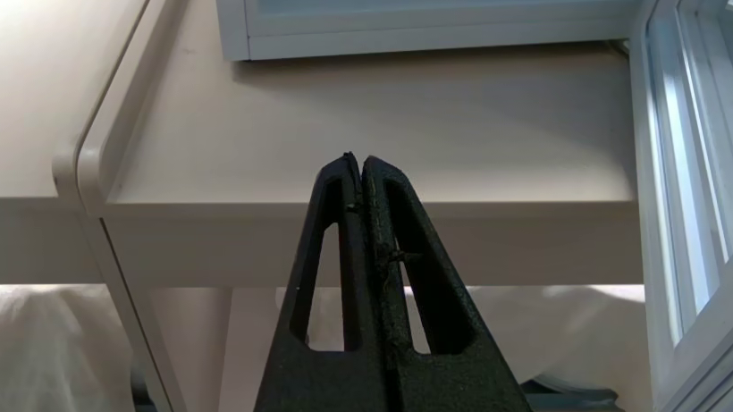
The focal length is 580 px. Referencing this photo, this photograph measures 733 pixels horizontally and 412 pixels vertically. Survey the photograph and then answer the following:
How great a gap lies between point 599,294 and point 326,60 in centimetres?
39.4

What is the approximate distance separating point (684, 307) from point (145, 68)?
1.284ft

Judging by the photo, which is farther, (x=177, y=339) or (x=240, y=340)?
(x=240, y=340)

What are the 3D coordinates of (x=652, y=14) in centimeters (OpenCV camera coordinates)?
(22.1, -14.9, 47.4)

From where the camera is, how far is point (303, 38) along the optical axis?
1.528 feet

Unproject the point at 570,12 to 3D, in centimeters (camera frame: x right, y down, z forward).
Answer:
(16.6, -16.0, 49.6)

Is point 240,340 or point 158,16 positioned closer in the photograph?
point 158,16

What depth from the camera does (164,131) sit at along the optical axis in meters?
0.420

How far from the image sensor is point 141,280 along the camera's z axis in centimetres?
43.8

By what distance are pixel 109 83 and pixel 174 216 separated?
123 millimetres

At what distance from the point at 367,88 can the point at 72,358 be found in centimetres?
47.7

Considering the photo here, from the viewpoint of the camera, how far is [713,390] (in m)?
0.231

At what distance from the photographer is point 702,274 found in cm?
27.7

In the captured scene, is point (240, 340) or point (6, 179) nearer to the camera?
point (6, 179)

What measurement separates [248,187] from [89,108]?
0.412ft

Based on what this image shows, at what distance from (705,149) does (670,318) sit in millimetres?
110

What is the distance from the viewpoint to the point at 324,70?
48.8 centimetres

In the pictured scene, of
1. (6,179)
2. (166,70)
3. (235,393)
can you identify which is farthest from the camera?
(235,393)

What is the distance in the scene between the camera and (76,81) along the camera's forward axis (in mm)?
457

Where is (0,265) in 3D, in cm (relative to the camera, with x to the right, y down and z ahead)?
(-27.3, 4.5, 40.8)

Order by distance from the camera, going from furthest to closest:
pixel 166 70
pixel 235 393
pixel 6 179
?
pixel 235 393
pixel 166 70
pixel 6 179

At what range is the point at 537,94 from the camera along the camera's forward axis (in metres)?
0.478

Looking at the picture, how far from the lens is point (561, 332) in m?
0.685
